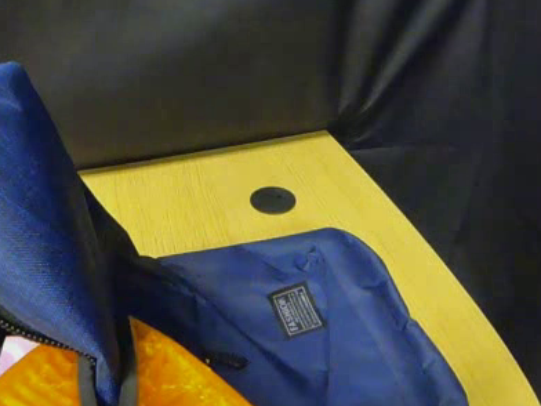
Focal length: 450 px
Q: Compare the depth of the spot at pixel <260, 10> and the navy fabric schoolbag at <312, 337>. Which is farther? Tell me briefly.
A: The spot at pixel <260, 10>.
Q: Give me the depth of the spot at pixel <73, 287>. Answer in a sentence.
A: The spot at pixel <73, 287> sits about 4.0 inches away.
Q: Tell me the distance between the camera and the spot at pixel <322, 136>. Answer in a sentence.
A: I'd say 27.2 inches.
Q: Depth to the spot at pixel <202, 65>, please. Tell me briefly.
A: Estimated at 20.1 inches.
Q: How far is the spot at pixel <464, 42> from where the picture was taken? Answer in a sentence.
A: It's about 22.5 inches away.
Q: Work out how far the spot at pixel <283, 363> is from the camera's viewpoint. Tell me briefly.
A: About 12.5 inches from the camera.
Q: Estimate the camera's range to the spot at pixel <142, 120>. Answer in a sentence.
A: I'd say 21.4 inches.
